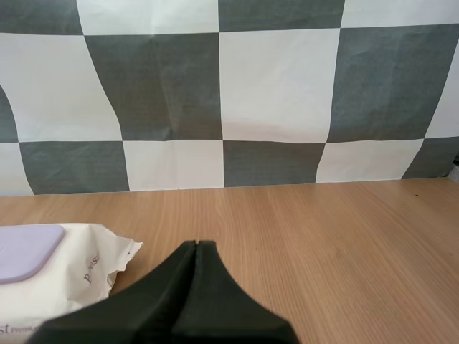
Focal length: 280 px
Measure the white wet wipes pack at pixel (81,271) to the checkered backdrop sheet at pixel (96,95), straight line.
0.254 m
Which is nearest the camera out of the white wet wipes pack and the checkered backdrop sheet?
the white wet wipes pack
